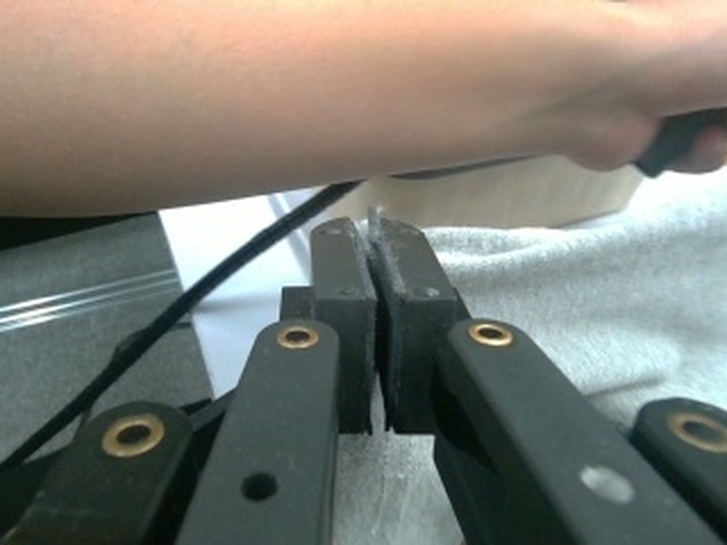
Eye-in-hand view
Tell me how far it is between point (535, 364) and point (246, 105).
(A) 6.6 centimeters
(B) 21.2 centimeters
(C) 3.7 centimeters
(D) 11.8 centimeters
D

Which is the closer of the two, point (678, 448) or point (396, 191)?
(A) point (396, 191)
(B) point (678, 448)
B

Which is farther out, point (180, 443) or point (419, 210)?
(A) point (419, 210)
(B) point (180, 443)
A

